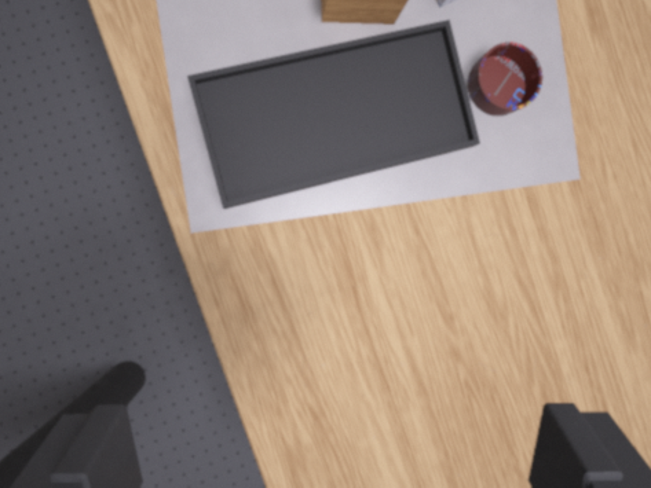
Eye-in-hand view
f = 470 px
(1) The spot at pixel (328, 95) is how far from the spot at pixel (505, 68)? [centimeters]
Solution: about 18.0 cm
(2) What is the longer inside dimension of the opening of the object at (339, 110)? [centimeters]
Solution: about 23.7 cm
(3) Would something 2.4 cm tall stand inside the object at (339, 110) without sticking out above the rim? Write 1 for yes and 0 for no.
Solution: 0
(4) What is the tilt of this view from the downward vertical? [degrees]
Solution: about 7 degrees
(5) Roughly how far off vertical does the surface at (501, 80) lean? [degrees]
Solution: about 90 degrees
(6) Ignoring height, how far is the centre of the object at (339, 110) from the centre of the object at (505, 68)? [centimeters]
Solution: about 16.3 cm
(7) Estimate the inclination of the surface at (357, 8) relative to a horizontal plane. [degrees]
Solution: about 90 degrees
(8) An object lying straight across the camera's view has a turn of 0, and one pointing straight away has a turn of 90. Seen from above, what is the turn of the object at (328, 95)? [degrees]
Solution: about 15 degrees
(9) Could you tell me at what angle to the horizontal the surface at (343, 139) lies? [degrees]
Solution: about 0 degrees
